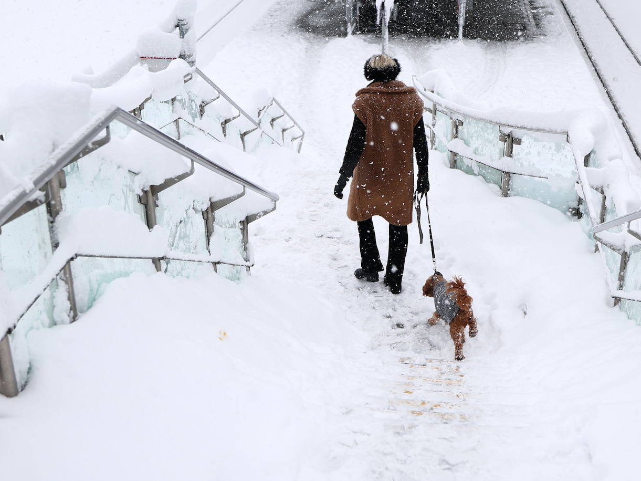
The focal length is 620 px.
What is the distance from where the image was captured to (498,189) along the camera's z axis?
6.13 m

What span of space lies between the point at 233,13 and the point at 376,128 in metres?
16.2

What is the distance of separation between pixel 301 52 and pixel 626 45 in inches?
325

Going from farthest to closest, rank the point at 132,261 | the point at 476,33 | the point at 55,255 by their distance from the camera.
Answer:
1. the point at 476,33
2. the point at 132,261
3. the point at 55,255

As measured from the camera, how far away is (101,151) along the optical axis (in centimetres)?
259

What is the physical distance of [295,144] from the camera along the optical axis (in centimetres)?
1253

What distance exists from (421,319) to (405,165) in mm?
1122

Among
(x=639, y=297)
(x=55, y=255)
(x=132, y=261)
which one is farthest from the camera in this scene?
(x=639, y=297)

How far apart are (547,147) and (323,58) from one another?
1224cm

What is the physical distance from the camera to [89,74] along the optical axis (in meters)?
6.78

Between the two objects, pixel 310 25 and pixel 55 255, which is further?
pixel 310 25

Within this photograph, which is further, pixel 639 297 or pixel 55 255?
pixel 639 297

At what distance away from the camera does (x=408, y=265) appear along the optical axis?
537 centimetres

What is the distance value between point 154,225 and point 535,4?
1955 cm

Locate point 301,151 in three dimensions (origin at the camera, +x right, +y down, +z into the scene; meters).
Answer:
(-0.37, -1.70, 11.96)

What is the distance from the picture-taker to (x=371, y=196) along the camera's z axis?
15.0 ft

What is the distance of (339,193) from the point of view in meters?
4.44

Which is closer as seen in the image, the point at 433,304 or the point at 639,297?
the point at 639,297

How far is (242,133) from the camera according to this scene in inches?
377

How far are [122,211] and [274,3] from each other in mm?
19249

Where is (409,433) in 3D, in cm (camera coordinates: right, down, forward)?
(37, 80, 256)

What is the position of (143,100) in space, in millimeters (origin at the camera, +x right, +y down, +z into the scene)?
(-1675, -1322, 5931)
